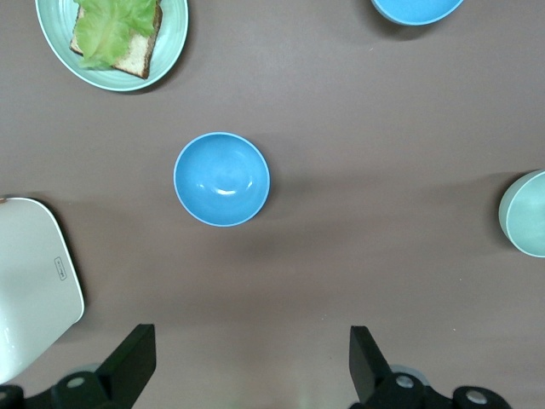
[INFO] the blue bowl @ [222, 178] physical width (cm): 13.4
